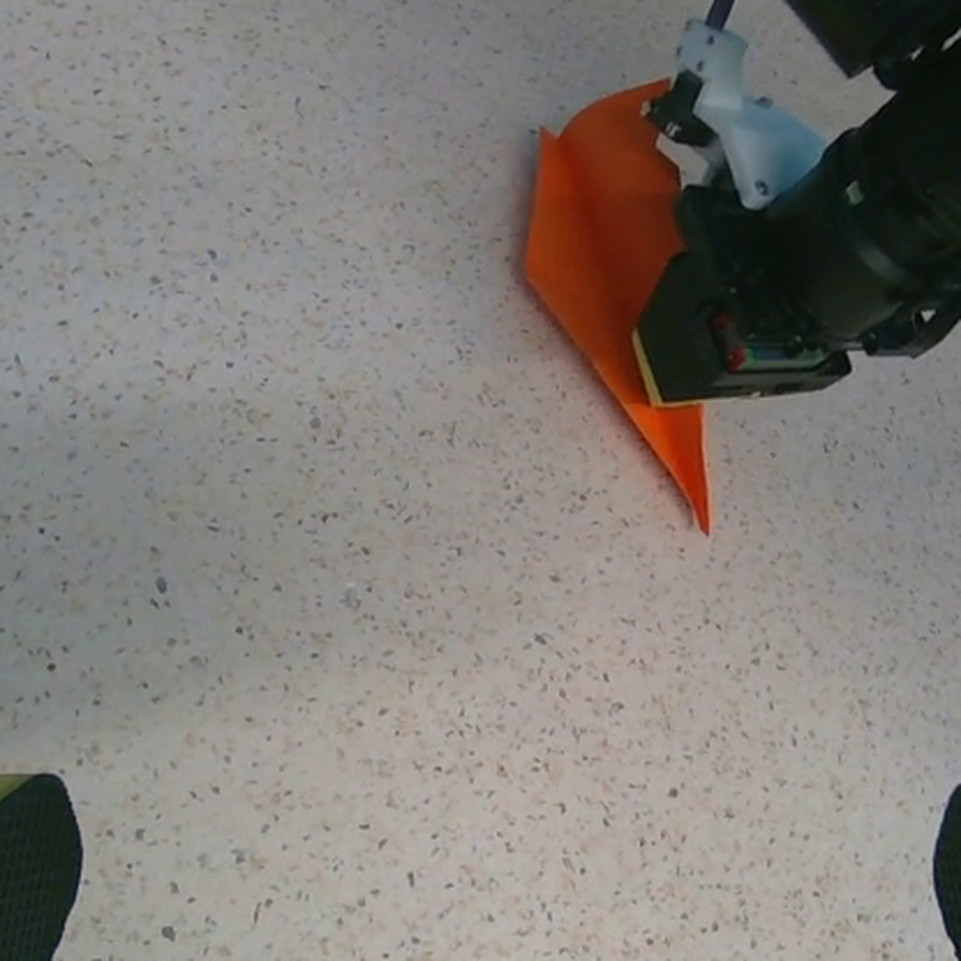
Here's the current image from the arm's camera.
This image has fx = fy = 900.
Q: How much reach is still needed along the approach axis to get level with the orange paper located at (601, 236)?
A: Roughly 36.7cm
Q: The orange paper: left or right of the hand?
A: Right
